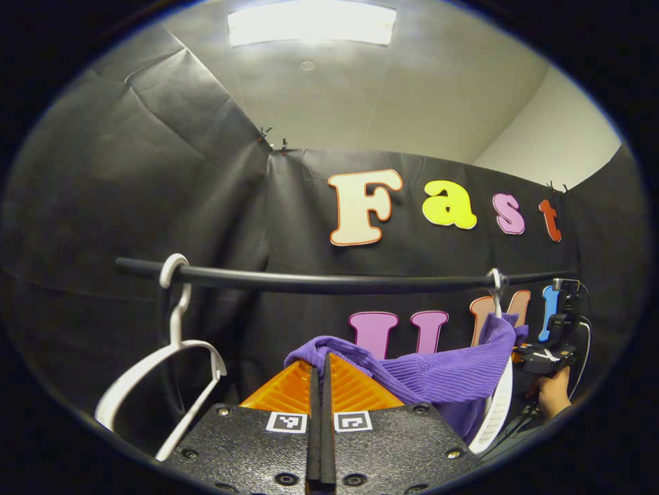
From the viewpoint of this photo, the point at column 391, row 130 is one hundred eighty-two centimetres away.
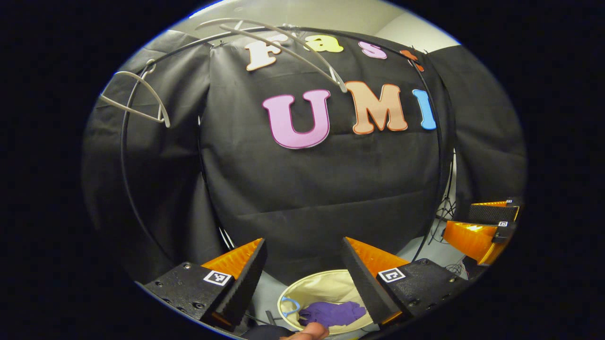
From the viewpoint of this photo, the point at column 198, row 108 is fifty-one centimetres away.
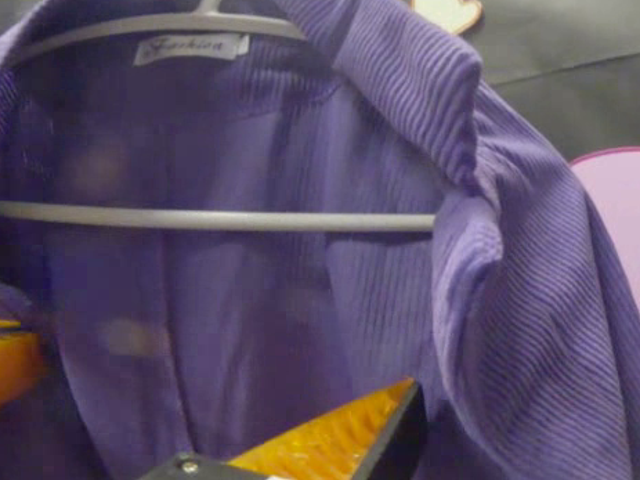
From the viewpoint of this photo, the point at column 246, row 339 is seventeen centimetres away.
